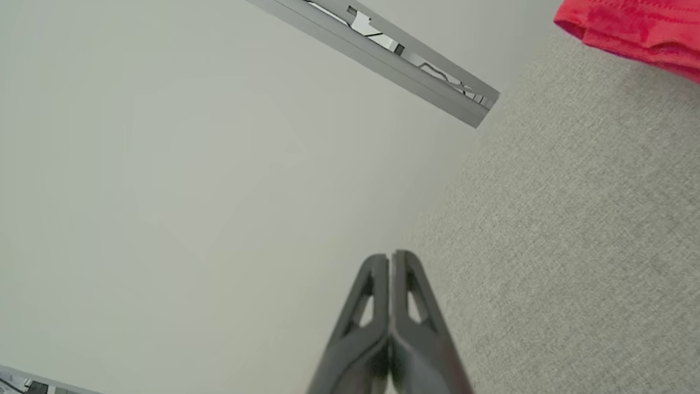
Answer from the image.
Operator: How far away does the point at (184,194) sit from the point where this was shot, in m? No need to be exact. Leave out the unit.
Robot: 0.77
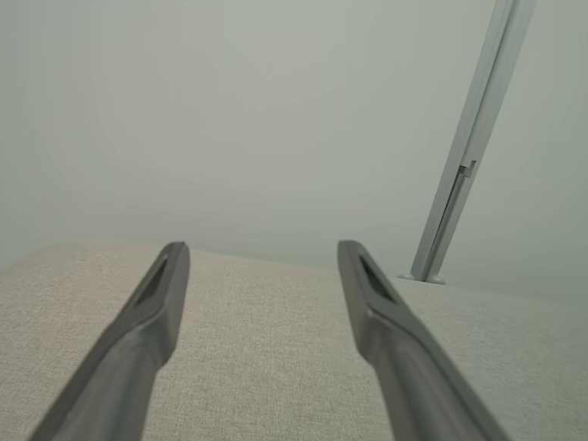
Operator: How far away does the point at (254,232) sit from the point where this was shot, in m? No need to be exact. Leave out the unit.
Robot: 0.79
